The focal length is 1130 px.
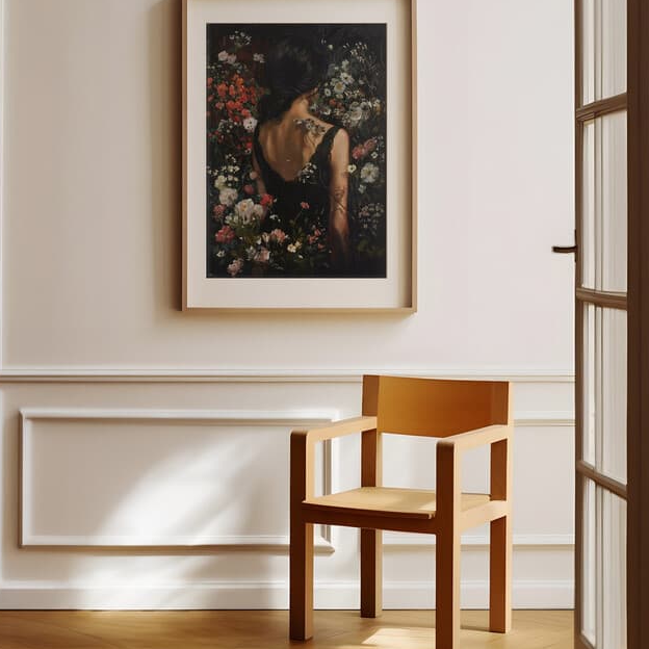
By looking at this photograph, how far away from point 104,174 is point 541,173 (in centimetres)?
140

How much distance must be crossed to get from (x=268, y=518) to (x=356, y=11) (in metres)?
1.64

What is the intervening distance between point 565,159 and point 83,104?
155 centimetres

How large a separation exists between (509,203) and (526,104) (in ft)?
1.05

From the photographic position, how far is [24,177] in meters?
3.58

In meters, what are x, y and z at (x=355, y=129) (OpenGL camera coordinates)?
(0.10, 0.62, -3.61)

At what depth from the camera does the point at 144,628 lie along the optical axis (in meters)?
3.37

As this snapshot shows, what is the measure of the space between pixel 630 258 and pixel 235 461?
1916mm

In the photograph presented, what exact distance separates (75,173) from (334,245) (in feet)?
2.81

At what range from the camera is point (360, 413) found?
364 centimetres

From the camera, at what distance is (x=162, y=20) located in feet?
11.8

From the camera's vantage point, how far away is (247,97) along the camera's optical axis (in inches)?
142

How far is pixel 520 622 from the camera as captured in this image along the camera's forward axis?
348cm

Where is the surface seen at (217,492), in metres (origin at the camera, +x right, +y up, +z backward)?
(-0.34, -0.54, -3.63)

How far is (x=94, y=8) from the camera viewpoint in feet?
11.7

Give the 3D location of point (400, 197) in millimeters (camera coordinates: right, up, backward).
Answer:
(244, 407, -3622)

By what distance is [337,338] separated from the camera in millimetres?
3637

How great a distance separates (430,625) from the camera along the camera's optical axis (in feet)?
11.3
